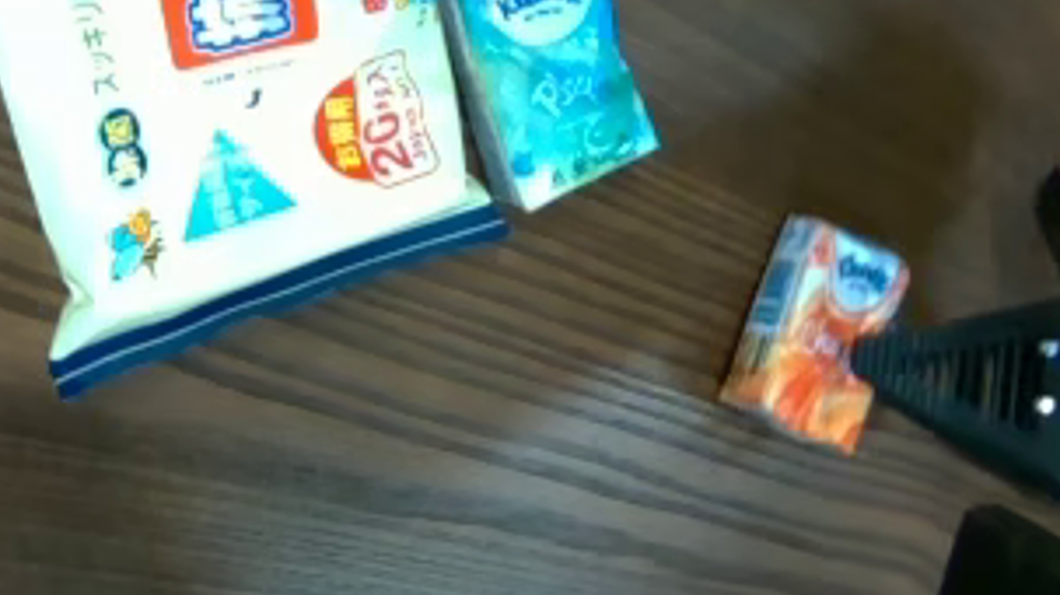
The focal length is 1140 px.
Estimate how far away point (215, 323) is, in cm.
30.3
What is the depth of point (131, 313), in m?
0.293
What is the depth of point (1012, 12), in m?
0.470
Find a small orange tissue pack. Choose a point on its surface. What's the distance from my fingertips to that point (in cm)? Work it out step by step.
Where the fingertips would meet: pixel (365, 569), depth ≈ 9.5 cm
Small orange tissue pack: pixel (837, 281), depth ≈ 41.2 cm
Forward = object depth - fingertip depth = 41.2 - 9.5 = 31.7 cm
Right of the fingertips ≈ 16.8 cm
Down from the fingertips ≈ 0.8 cm
Total distance = sqrt(forward^2 + right^2 + down^2) = sqrt(31.7^2 + 16.8^2 + 0.8^2) = 35.9 cm
